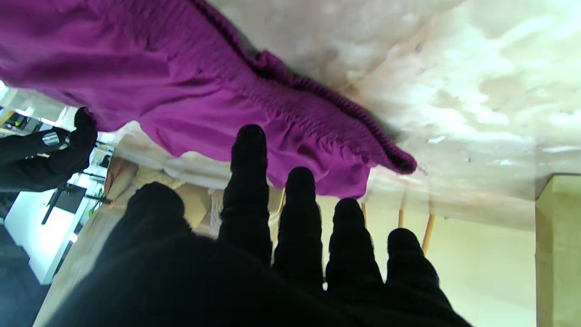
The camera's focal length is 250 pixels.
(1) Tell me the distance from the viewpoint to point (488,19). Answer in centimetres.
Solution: Roughly 8.8 centimetres
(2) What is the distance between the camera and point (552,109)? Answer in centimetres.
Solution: Roughly 12.1 centimetres
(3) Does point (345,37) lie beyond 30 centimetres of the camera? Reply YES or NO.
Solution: NO
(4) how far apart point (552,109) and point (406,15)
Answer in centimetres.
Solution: Roughly 9.4 centimetres
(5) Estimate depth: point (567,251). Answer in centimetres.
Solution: Roughly 17.3 centimetres
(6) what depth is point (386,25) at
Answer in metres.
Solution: Roughly 0.102 metres
